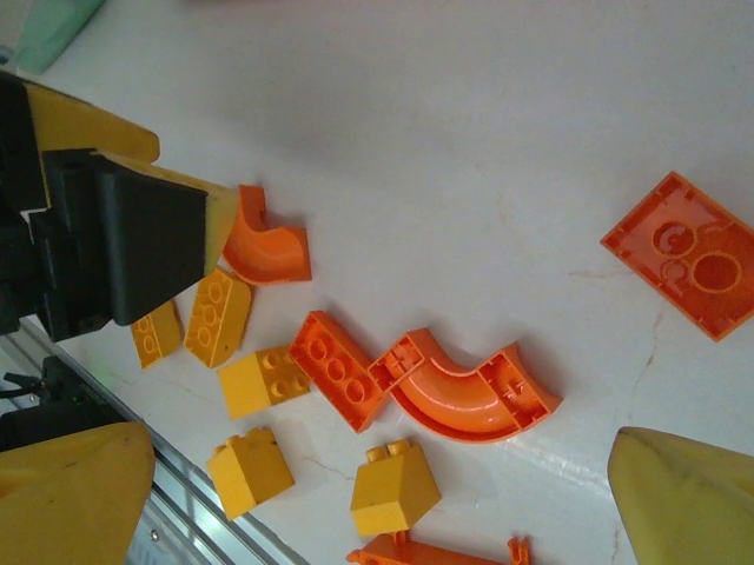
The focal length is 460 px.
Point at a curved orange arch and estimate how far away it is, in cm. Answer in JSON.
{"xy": [488, 403], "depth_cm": 20.1}
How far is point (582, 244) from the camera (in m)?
0.187
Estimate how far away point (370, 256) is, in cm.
24.7
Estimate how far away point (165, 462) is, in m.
0.375
